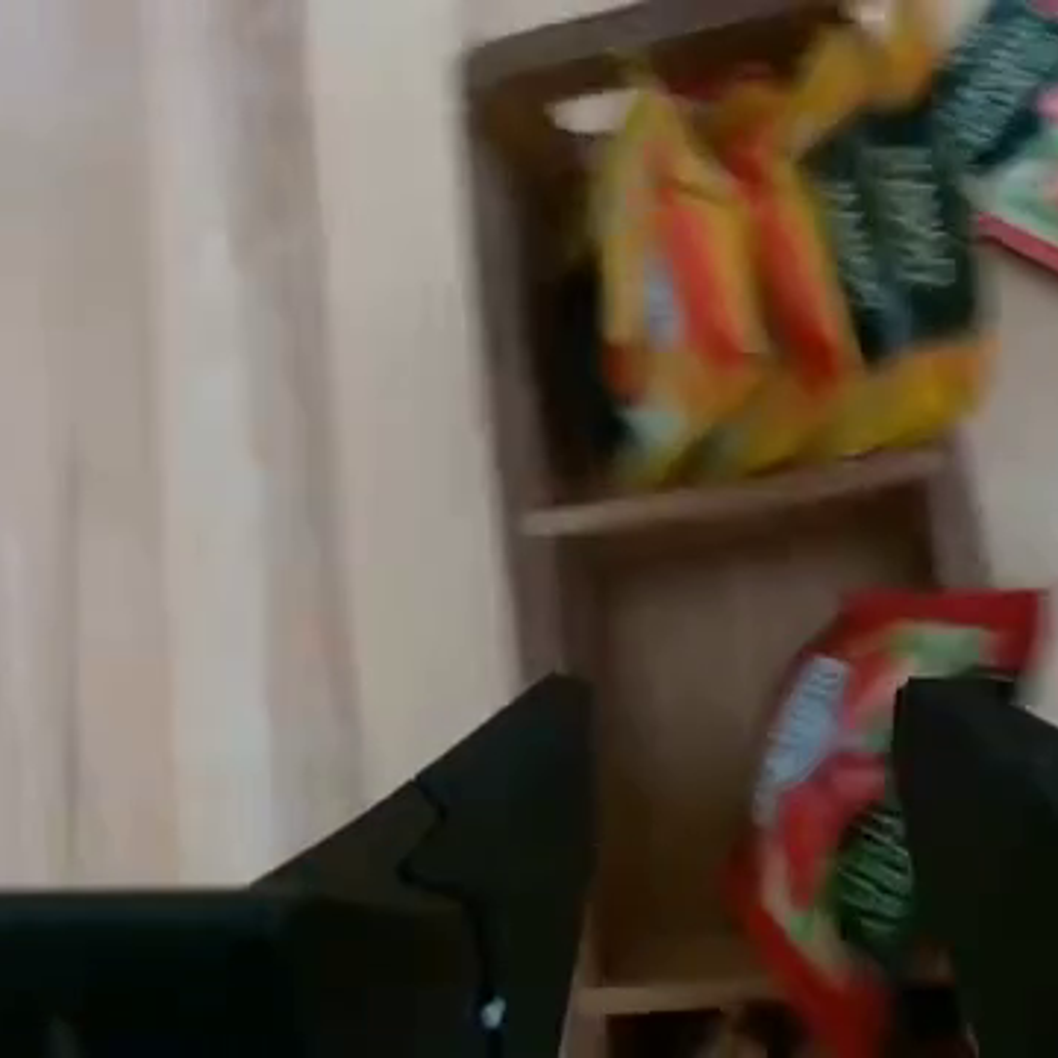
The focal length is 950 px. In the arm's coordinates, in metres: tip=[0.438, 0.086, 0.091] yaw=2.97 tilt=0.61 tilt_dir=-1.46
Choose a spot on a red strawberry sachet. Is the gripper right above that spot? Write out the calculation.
Red strawberry sachet: pixel (841, 809)
Spot straight below the gripper: (775, 707)
Offset right in the image: about 0.010 m
Offset up in the image: about -0.016 m
Image right, in the arm's axes = (cos(yaw), sin(yaw)) = (cos(2.97), sin(2.97)) = (-0.985, 0.171)
Image up, in the arm's axes = (-sin(yaw), cos(yaw)) = (-0.171, -0.985)
Move = offset right * image right + offset up * image up = 0.010 * (-0.985, 0.171) + (-0.016) * (-0.171, -0.985) = (-0.007, 0.017) m
Target = tip + move = (0.438, 0.086) + (-0.007, 0.017) = (0.431, 0.103) m
Length of the move = sqrt((-0.007)^2 + 0.017^2) = 0.018 m
Lined up (within 0.02 m)? 0.018 < 0.02, so yes
